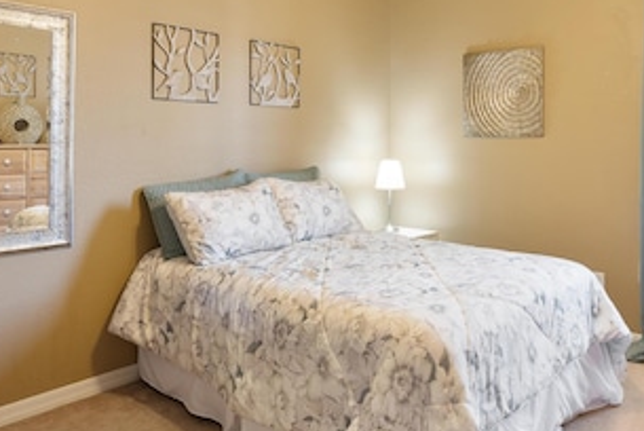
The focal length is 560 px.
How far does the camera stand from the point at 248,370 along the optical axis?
91.5 inches

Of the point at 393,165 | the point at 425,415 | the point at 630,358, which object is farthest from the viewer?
the point at 393,165

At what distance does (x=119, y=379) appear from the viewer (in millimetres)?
3142

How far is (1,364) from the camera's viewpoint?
2.74 meters

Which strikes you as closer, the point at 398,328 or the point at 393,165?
the point at 398,328

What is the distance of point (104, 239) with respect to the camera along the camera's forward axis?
118 inches

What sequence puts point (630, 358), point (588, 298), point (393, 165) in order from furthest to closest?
point (393, 165) → point (630, 358) → point (588, 298)

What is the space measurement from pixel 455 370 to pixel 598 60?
2.44 metres

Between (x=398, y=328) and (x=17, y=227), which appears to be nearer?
(x=398, y=328)

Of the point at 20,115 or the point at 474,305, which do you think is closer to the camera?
the point at 474,305

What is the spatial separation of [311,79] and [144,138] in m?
1.26

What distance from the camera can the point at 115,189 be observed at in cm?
300

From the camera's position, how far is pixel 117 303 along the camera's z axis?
3.08 meters

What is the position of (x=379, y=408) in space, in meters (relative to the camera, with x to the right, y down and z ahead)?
(0.19, 0.59, 1.83)

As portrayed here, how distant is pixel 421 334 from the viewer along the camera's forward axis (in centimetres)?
180

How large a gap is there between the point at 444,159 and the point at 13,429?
117 inches

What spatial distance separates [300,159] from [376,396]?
7.32ft

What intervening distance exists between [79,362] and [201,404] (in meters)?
0.72

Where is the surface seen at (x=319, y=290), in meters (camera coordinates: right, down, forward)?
(0.00, 0.28, 2.24)

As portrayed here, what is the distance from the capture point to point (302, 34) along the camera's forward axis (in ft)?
12.3

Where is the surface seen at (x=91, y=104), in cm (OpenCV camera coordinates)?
(-112, -57, 286)

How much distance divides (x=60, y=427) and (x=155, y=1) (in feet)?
6.90

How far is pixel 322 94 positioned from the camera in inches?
154
